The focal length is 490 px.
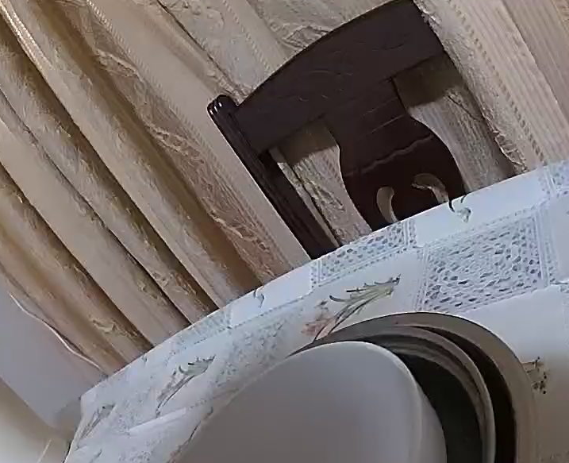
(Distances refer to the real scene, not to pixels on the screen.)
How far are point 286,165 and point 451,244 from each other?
47.9cm

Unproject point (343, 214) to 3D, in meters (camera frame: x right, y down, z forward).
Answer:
(0.093, -0.027, 0.787)

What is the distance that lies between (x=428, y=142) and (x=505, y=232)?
339 mm

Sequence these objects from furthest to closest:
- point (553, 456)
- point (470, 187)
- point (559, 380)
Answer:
point (470, 187), point (559, 380), point (553, 456)

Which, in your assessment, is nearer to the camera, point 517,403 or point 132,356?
point 517,403

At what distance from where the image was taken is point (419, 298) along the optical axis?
0.290 metres

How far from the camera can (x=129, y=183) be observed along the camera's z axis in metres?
0.783

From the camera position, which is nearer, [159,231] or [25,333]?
[159,231]

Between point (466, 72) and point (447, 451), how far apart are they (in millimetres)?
457

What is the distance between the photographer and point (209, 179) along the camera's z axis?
0.826m

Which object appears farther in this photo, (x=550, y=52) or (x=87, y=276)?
(x=87, y=276)

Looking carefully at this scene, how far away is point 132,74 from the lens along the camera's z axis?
0.766 meters

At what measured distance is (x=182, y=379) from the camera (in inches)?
17.42

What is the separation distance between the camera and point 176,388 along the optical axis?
434 millimetres

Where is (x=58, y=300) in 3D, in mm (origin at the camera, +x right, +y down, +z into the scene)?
(-530, 119, 1044)

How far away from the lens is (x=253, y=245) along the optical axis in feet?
2.714

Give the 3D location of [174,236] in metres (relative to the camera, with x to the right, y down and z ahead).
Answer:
(-0.183, 0.000, 0.800)

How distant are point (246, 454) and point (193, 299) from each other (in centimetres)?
74.0

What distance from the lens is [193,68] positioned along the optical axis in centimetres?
74.4

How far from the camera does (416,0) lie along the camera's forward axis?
0.477 metres

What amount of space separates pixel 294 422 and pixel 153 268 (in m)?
0.752

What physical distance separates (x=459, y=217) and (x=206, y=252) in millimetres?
518

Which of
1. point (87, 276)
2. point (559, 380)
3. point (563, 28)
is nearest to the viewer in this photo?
point (559, 380)
